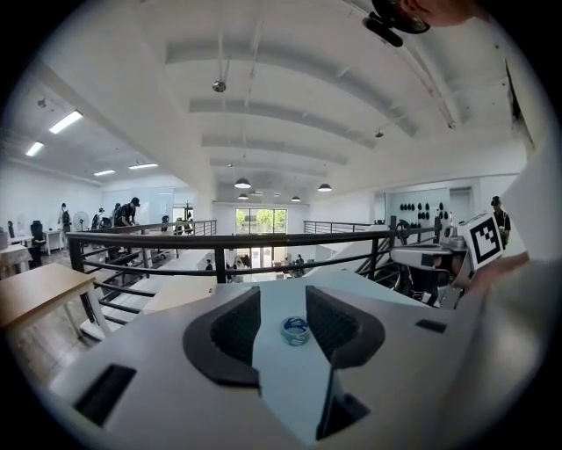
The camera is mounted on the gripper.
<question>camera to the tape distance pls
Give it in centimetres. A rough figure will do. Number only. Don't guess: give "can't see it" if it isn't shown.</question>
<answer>36</answer>
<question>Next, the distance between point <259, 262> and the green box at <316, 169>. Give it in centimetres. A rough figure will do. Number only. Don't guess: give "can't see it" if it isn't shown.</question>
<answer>can't see it</answer>
